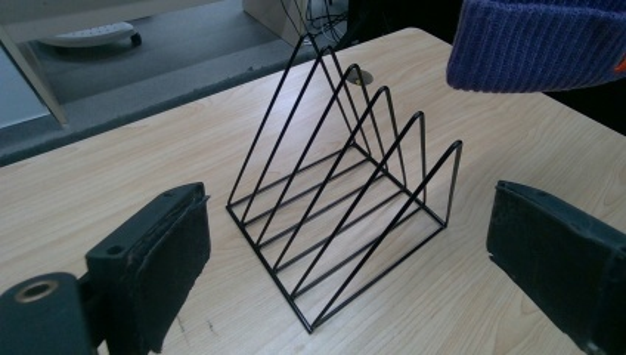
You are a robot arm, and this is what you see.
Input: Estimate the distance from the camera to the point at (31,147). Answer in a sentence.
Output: Relative to the camera, the point at (31,147) sits at a depth of 114.9 cm.
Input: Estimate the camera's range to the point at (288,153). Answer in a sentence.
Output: Relative to the camera, the point at (288,153) sits at a depth of 41.8 cm.
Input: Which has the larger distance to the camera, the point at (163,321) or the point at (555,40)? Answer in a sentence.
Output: Looking at the point at (163,321) and the point at (555,40), the one further back is the point at (555,40).
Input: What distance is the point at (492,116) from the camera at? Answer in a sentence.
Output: Measured from the camera, the point at (492,116) is 50.6 cm away.
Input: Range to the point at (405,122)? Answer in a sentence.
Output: Measured from the camera, the point at (405,122) is 47.7 cm away.
